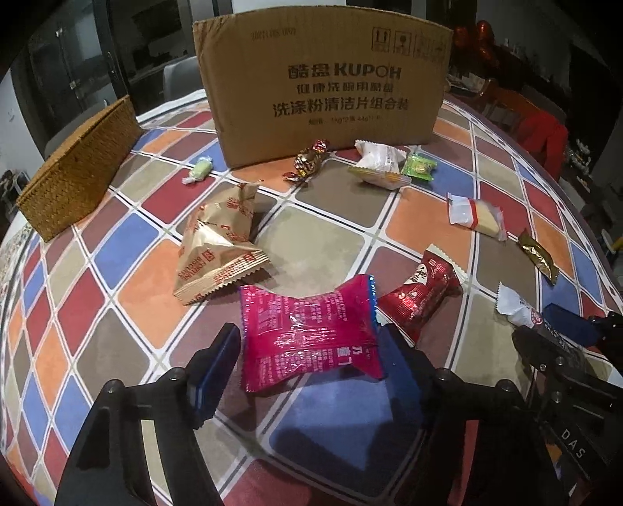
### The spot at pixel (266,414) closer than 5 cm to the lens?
no

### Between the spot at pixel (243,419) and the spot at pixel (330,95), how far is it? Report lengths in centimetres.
Estimated: 24.2 cm.

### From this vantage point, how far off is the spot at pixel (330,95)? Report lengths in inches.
Close to 6.6 in.

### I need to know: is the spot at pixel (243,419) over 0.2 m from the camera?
no

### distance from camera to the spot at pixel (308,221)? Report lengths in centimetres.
About 17.3 cm from the camera.

